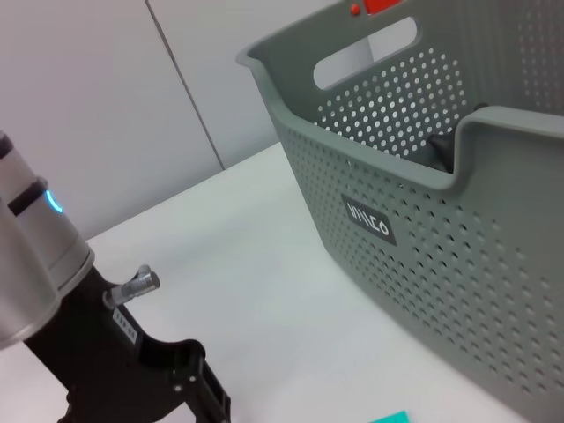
How far away does the grey-green storage bin at (423, 212) sit from the point where this was shot in cm?
25.8
Tell me how far into the scene the surface at (312, 180) sits, measured from the camera. Measure in cm.
39.5
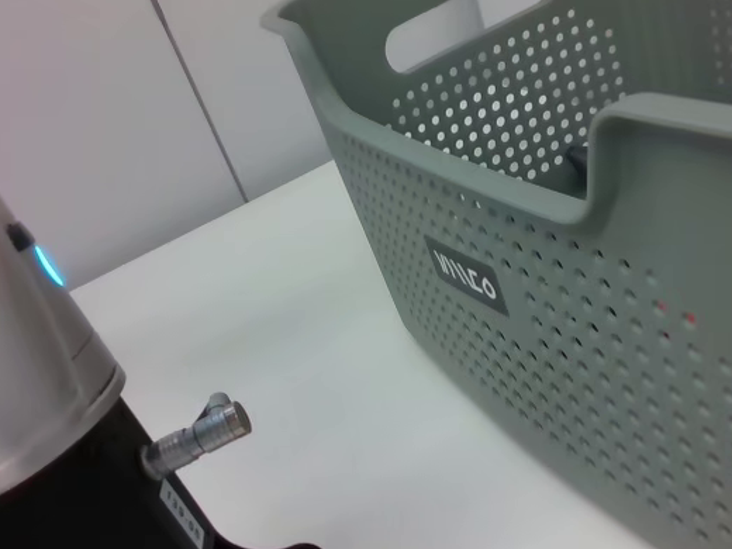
How far away does the surface at (676, 372) sit from the point where this was shot in cm?
23.6
Tell me how far into the scene the surface at (286, 194) sits, measured from the camera. Measure in cm.
73.9
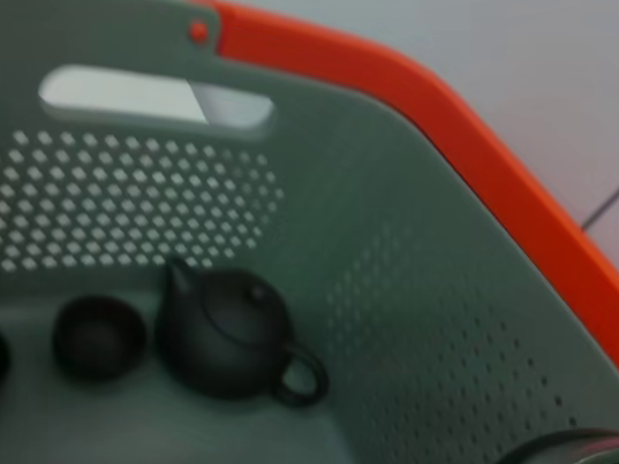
How far away does the surface at (322, 114) sit from the point where this was shot in cm?
37.1
Tell me how far into the scene the bin at (400, 296) sits, measured from the camera. Measure in cm.
39.5
